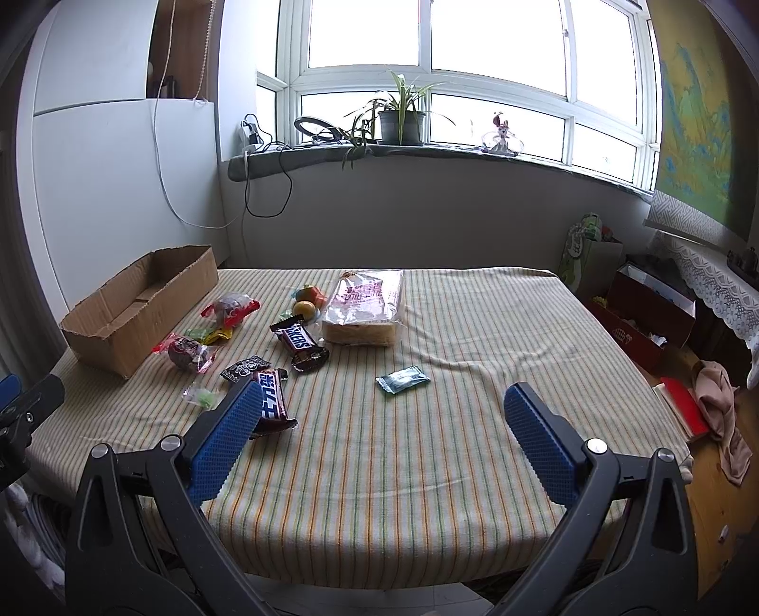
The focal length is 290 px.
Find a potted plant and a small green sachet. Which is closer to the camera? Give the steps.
Potted plant: at (401, 119), depth ≈ 69.0 cm
Small green sachet: at (402, 379), depth ≈ 26.1 cm
Compare the depths: 26.1 < 69.0
Closer: small green sachet
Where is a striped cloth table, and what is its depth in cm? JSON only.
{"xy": [475, 332], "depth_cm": 33.4}
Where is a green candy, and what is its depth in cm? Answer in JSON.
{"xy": [199, 396], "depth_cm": 22.7}
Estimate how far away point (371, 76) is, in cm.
117.5
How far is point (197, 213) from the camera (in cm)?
66.7
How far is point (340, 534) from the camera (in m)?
0.141
